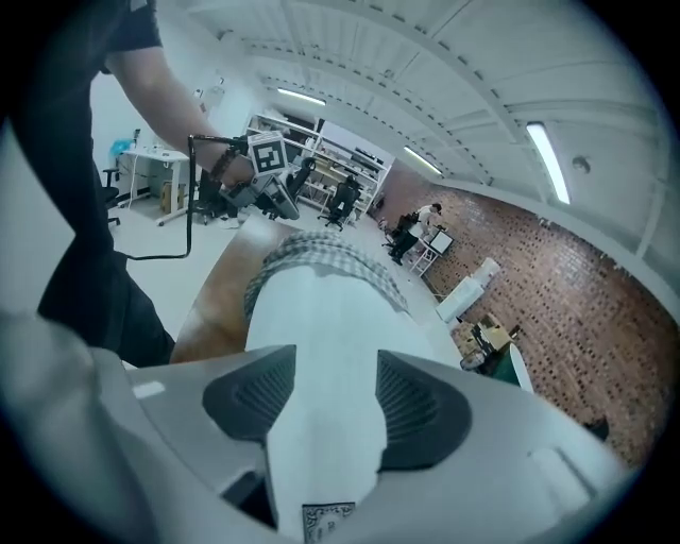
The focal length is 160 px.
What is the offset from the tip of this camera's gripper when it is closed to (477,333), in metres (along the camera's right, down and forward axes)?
(2.022, 0.896, 1.763)

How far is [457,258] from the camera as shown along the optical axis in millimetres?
3095

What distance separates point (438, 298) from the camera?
3.18m

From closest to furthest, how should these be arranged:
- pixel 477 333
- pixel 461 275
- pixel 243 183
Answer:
pixel 243 183
pixel 477 333
pixel 461 275

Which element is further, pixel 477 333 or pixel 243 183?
pixel 477 333

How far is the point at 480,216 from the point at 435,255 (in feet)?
4.57

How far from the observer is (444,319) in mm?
2488

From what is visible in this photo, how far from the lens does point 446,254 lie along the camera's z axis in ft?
11.16

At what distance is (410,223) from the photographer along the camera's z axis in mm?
3709

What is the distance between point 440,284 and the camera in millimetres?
3289

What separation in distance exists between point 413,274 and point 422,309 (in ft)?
4.74

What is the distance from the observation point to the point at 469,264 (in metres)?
2.79

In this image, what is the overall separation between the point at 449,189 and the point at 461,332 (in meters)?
3.92

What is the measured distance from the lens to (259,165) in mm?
263

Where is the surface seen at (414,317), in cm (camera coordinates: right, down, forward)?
(107.6, 70.5, 218.9)

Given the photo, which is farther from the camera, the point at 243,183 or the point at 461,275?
the point at 461,275

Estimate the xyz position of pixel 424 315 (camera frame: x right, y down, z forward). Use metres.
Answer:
(1.337, 0.740, 2.376)

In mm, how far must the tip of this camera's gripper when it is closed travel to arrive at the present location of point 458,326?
2958

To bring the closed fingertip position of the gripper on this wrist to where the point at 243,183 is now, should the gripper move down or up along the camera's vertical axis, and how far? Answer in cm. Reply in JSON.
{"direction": "up", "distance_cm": 22.7}

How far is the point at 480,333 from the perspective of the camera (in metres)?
1.83

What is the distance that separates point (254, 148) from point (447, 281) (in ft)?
12.65

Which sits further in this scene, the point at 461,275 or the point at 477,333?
the point at 461,275

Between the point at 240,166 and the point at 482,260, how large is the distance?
3.70 meters

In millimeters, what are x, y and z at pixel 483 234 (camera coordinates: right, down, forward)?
(2924, -712, 2631)

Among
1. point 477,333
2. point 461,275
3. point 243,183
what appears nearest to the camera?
point 243,183

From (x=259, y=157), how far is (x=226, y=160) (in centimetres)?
6.7
